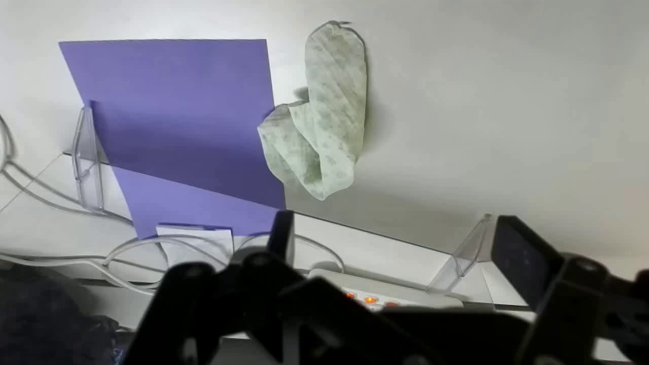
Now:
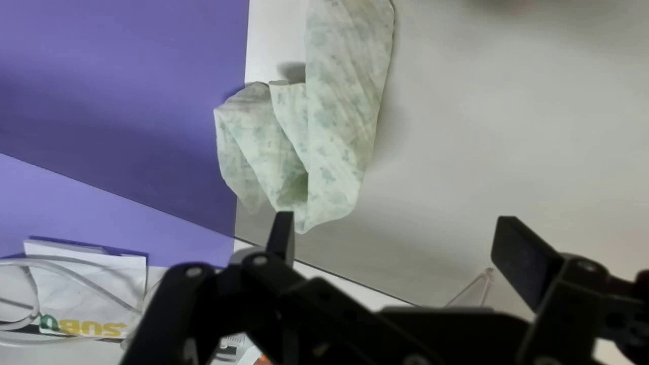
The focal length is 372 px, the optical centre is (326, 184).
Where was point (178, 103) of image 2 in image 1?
[235, 125]
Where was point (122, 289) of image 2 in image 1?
[219, 253]
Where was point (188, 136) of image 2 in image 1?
[245, 145]
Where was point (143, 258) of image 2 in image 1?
[229, 231]
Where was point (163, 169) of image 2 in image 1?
[232, 169]
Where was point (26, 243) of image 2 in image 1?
[157, 227]
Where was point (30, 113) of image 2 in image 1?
[151, 145]
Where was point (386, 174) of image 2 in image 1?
[384, 152]
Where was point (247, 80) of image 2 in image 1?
[276, 103]
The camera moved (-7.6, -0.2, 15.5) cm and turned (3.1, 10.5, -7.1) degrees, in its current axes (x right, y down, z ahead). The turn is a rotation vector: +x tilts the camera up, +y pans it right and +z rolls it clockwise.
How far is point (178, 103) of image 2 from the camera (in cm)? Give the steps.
In image 1: (235, 125)
Lens distortion: small
Corrected for the turn = (235, 125) rotated by (-3.1, -10.5, 7.1) degrees = (167, 127)
Disparity in y = 127 - 103 = 24 px
Pixels from centre = 127 - 184 = -57 px
Depth = (focal length × move down - pixels from centre × move ahead) / disparity = (372 × (-0.2) - (-57) × 15.5) / 24 = (-74.4 - (-883.5)) / 24 = 809.1 / 24 = 33.7 cm
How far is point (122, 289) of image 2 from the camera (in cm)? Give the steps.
In image 1: (219, 253)
Lens distortion: small
Corrected for the turn = (219, 253) rotated by (-3.1, -10.5, 7.1) degrees = (129, 261)
Disparity in y = 261 - 289 = -28 px
Pixels from centre = 261 - 184 = 77 px
Depth = (focal length × move down - pixels from centre × move ahead) / disparity = (372 × (-0.2) - 77 × 15.5) / (-28) = (-74.4 - 1193.5) / (-28) = -1267.9 / (-28) = 45.3 cm
